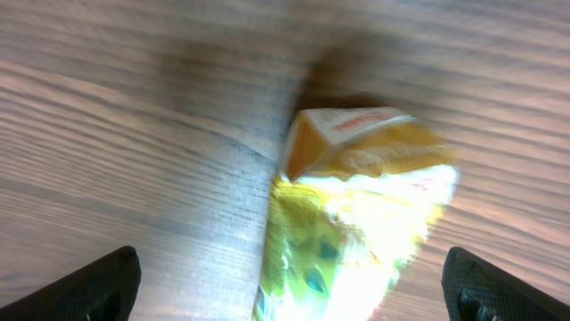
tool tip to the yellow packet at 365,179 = 4 cm
